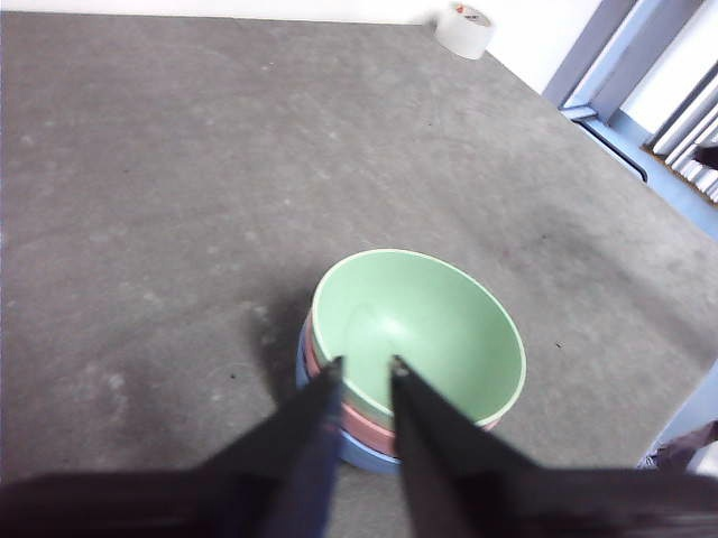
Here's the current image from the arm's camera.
For the blue bowl at 355,453 versus the green bowl at 385,303, the item nearer the tool tip is the blue bowl.
